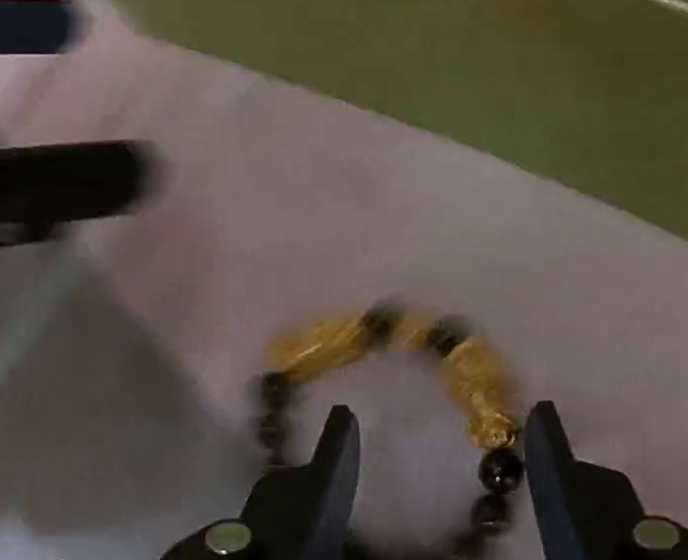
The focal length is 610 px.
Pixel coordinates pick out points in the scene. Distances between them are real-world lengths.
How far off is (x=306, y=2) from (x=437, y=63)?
36mm

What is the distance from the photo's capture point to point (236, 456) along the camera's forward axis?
0.492ft

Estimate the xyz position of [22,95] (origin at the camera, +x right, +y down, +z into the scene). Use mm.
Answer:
(-150, -81, 242)

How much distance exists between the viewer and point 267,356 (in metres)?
0.157

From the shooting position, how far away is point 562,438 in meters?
0.098

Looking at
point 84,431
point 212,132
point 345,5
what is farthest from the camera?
point 212,132

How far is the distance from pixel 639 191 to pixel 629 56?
0.045 m

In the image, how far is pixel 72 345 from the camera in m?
0.181

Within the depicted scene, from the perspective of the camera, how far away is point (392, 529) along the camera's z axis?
0.428 ft

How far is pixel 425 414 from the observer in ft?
0.452

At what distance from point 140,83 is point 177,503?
150 millimetres

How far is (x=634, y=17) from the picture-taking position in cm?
7.9

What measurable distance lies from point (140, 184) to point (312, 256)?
0.054 m

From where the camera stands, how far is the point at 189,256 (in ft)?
0.580

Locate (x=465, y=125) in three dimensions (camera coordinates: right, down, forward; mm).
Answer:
(30, -39, 148)

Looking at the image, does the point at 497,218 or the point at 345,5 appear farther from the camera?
the point at 497,218

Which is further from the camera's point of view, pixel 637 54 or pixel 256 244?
pixel 256 244
